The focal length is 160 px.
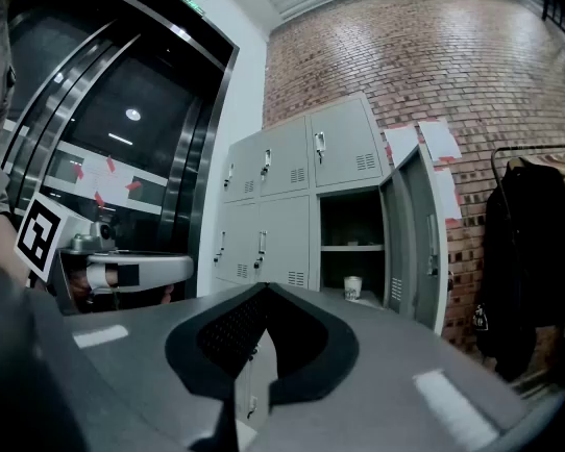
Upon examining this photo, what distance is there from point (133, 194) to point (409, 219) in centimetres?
124.8

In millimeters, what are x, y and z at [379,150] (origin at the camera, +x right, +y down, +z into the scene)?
(385, -283, 523)

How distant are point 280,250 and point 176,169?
0.874 meters

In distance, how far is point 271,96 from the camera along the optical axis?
1.417m

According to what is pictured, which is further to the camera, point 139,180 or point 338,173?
point 139,180

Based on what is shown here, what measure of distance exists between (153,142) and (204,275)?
920mm

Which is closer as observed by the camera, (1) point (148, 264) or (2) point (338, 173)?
(1) point (148, 264)

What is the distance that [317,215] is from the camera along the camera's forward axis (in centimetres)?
62.7

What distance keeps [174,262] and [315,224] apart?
1.802ft

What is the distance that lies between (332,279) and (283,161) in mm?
758

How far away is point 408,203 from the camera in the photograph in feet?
1.190

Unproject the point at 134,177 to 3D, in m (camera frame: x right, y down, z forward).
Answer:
(-0.870, -0.267, 0.679)

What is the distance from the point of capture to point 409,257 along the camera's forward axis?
1.174 ft

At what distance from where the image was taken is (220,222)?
90.9 centimetres

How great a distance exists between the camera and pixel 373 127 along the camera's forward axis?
53.6cm

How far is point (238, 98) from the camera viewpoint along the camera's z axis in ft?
3.686

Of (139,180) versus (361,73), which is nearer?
(139,180)

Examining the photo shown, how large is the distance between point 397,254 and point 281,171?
59.0cm

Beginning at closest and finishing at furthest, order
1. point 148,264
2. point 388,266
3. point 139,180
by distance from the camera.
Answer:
point 148,264 → point 388,266 → point 139,180

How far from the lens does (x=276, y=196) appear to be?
734 mm

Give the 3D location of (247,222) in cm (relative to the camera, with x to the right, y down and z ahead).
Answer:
(-18.1, -1.7, 80.2)

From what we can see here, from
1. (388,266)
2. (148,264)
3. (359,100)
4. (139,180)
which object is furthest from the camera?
(139,180)

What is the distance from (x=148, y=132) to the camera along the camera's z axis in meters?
0.708
